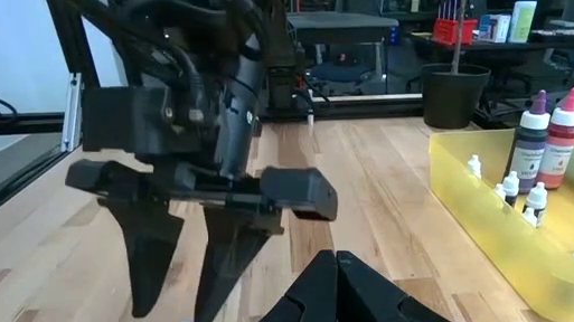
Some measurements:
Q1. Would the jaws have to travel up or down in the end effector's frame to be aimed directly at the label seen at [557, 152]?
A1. down

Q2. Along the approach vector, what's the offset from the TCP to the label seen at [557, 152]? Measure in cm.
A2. 32.6 centimeters

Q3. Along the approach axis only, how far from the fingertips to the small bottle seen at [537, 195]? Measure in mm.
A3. 250 millimeters

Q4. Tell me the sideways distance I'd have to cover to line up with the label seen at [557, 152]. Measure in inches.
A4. right: 11.5 inches

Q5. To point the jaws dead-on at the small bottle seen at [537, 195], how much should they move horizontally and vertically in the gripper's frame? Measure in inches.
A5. right: 9.0 inches, then down: 2.6 inches

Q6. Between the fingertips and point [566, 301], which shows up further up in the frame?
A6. the fingertips

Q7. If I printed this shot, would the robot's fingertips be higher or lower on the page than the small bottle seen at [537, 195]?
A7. lower

